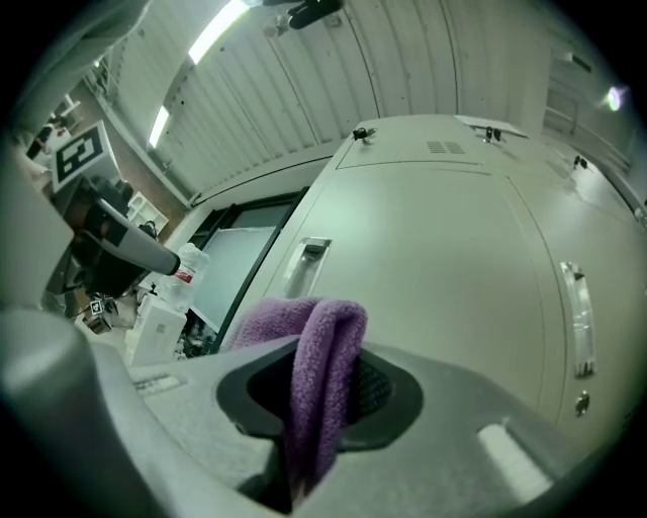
Prompt: depth from camera for the spot at pixel (344,149)
[metres]
Response: The depth is 0.33 m.

Prompt: Would you say the spot at pixel (186,204) or the spot at pixel (229,219) is farther from the camera?
Response: The spot at pixel (186,204) sits farther back.

Prompt: quick check: the spot at pixel (211,190) or the spot at pixel (379,248) closer to cam?
Response: It's the spot at pixel (379,248).

